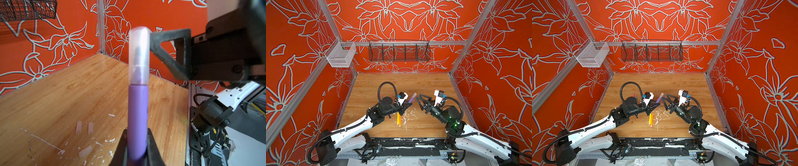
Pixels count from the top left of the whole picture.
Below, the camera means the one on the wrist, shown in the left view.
pixel (104,132) vs the purple pen @ (138,115) farther	Pixel (104,132).
pixel (99,127) vs pixel (192,7) farther	Pixel (192,7).
pixel (150,116) vs pixel (78,35) farther	Pixel (78,35).
pixel (243,92) vs pixel (193,3) farther	Pixel (193,3).
measured distance pixel (150,116) to the purple pen @ (138,115)	383 mm.
